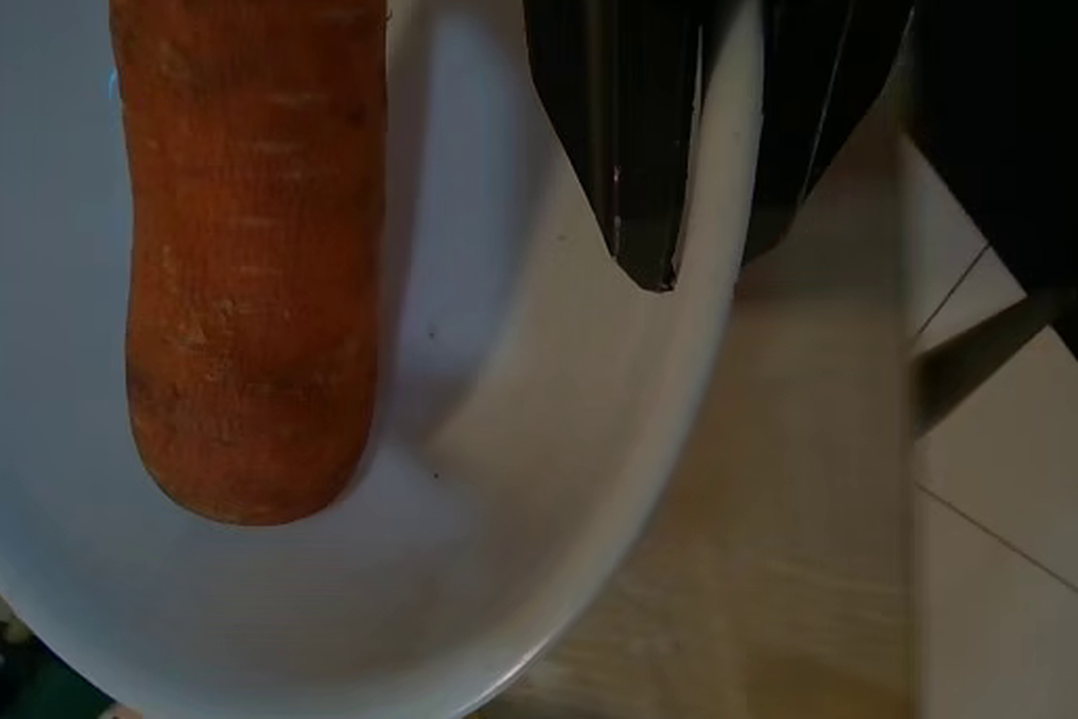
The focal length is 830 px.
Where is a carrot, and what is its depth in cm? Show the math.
Position in the image: (252, 181)
Edge pixels: (132, 196), (385, 188)
Size in the image = √((385 − 132)² + (196 − 188)²) = 253 px
Actual size ≈ 3.2 cm
Depth = focal length × actual size / size in the image = 830 × 3.2 / 253 = 10.5 cm
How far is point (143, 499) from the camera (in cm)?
12.6
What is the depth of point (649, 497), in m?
0.076
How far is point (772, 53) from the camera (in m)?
0.066
